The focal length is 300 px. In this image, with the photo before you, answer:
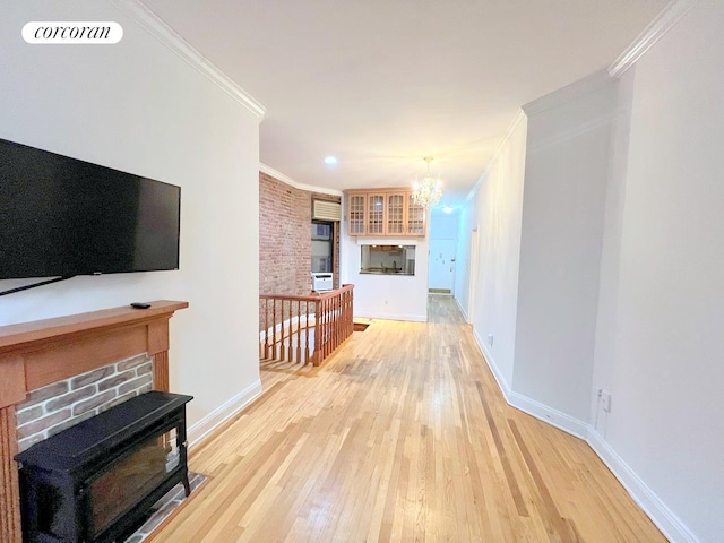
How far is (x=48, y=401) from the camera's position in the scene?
1.27 m

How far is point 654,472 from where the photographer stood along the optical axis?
5.31ft

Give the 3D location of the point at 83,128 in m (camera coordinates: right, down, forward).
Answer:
(-1.31, -0.67, 1.41)

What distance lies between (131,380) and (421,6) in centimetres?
257

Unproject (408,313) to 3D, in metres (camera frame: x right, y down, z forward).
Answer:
(1.00, 0.91, 6.41)

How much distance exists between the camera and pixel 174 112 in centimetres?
190

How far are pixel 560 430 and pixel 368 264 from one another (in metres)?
4.73

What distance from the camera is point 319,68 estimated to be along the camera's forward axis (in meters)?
2.14

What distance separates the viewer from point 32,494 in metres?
1.20

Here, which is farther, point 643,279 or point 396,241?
point 396,241

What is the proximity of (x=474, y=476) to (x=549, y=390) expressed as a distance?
3.64 feet

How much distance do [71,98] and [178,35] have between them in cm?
82

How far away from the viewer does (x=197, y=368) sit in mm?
2166

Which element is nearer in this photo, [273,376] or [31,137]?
[31,137]

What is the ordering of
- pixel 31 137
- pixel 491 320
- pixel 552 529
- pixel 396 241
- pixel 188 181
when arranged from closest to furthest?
pixel 31 137 < pixel 552 529 < pixel 188 181 < pixel 491 320 < pixel 396 241

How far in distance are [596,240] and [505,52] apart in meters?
1.49

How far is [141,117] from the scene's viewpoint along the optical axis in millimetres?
1689

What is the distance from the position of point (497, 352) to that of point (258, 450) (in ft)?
8.94

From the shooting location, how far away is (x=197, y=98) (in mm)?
2076

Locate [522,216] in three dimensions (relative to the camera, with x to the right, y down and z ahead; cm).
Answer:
(143, -49, 269)

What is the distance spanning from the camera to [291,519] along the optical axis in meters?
1.56

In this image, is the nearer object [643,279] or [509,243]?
[643,279]

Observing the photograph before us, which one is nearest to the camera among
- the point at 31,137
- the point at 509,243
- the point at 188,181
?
the point at 31,137
